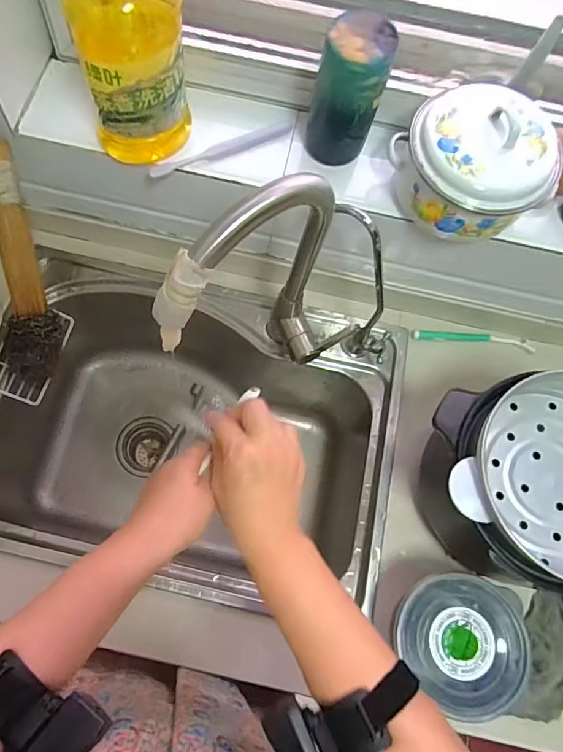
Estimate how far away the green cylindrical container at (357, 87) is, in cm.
51.2
